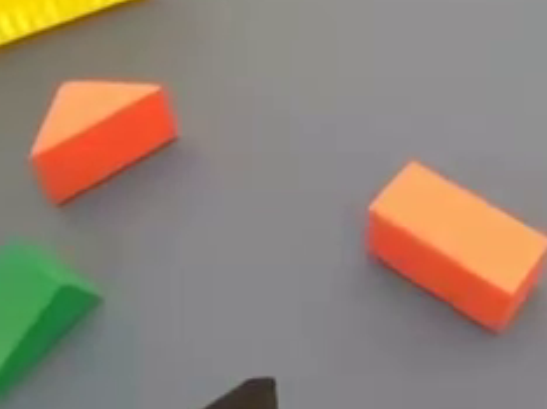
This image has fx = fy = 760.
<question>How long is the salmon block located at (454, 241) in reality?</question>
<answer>Approximately 6.2cm.</answer>
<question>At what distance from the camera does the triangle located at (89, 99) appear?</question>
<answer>Approximately 28.9cm.</answer>
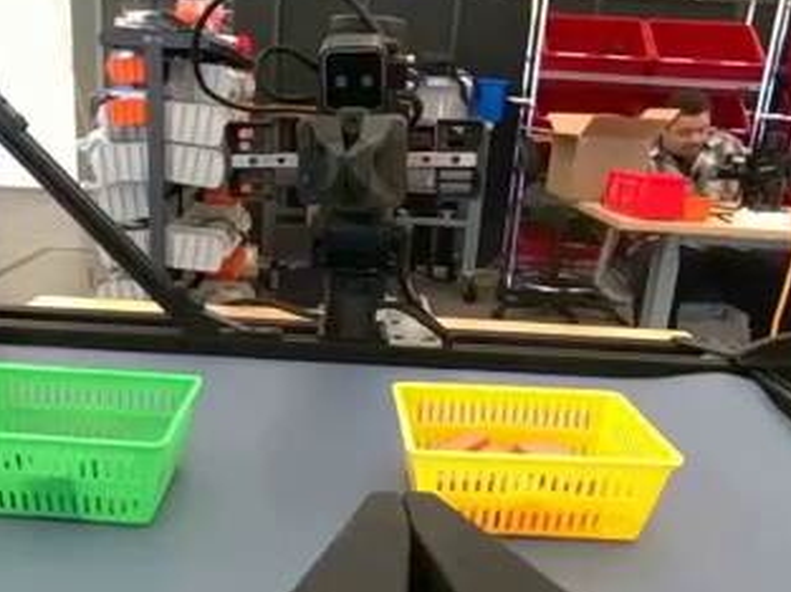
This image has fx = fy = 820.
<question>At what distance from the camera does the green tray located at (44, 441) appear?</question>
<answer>Approximately 42.8cm.</answer>
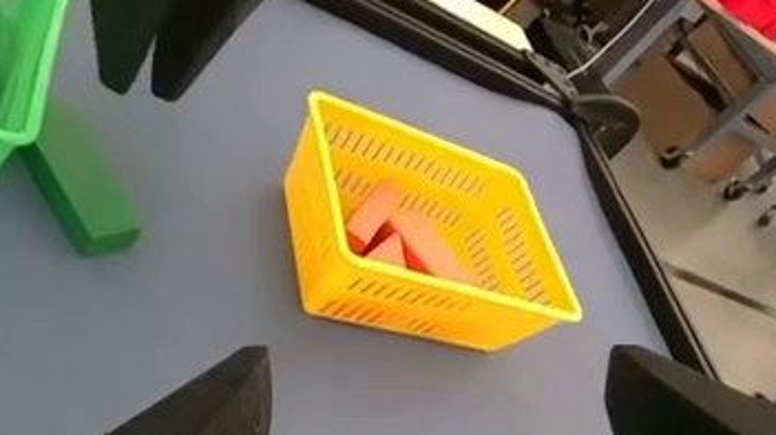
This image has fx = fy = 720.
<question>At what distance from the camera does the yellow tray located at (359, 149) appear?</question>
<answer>Approximately 38.8cm.</answer>
